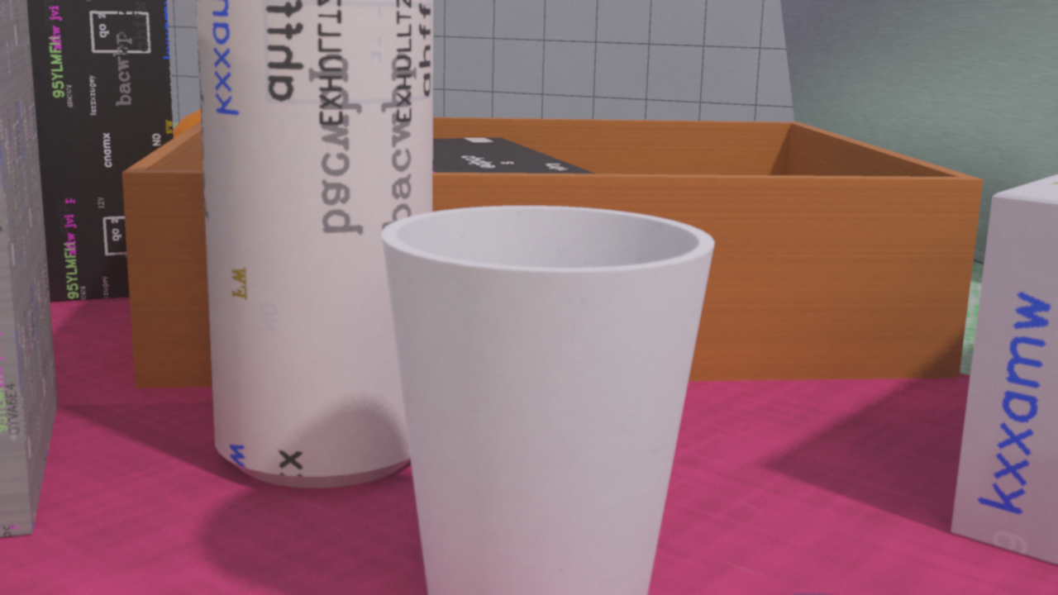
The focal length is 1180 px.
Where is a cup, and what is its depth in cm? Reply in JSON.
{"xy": [543, 390], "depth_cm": 22.2}
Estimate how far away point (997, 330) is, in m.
0.293
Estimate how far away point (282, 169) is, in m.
0.301
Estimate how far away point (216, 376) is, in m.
0.330
